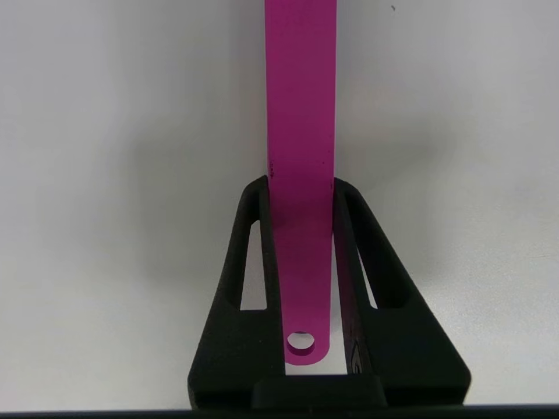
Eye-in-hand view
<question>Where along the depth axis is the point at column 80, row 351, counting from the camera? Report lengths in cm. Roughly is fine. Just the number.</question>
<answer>15</answer>
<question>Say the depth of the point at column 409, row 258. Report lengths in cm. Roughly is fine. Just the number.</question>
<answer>13</answer>
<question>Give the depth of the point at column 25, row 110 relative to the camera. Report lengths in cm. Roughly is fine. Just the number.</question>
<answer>12</answer>
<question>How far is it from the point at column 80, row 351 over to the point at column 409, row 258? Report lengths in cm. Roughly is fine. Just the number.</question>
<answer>13</answer>
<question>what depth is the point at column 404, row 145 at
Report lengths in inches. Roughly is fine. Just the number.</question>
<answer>5</answer>
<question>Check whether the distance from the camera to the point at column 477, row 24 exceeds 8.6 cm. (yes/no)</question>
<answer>Yes</answer>
